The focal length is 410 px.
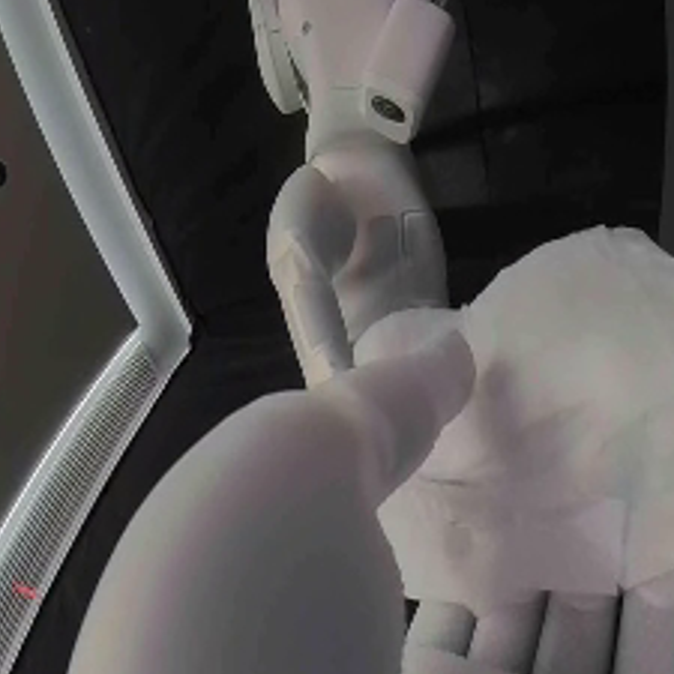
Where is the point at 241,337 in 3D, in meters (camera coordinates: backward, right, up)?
(-1.641, -0.386, 0.007)

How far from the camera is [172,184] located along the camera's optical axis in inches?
55.56

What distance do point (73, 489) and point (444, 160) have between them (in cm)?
146.3

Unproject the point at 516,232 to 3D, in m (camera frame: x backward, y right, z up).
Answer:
(-1.109, 0.508, 0.260)

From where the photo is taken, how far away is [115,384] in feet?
4.58

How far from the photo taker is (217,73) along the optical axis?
1.17 m

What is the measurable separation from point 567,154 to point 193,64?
1.09 m

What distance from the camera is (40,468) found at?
1.12 m

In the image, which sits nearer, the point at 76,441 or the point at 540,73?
the point at 540,73

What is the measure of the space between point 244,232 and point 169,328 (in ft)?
1.54

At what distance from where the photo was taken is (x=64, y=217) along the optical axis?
4.022 ft

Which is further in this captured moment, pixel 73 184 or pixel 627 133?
pixel 73 184

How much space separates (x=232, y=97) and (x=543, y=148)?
894 millimetres

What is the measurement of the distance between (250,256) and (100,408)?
69.7 cm

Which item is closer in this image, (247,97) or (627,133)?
(627,133)

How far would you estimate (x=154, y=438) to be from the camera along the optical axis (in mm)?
1396

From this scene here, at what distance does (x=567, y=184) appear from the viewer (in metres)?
0.97

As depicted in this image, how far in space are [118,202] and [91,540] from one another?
0.96 m

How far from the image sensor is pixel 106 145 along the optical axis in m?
1.34

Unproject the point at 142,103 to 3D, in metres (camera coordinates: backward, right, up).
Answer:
(-1.277, -0.660, 0.662)

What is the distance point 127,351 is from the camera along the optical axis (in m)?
1.45
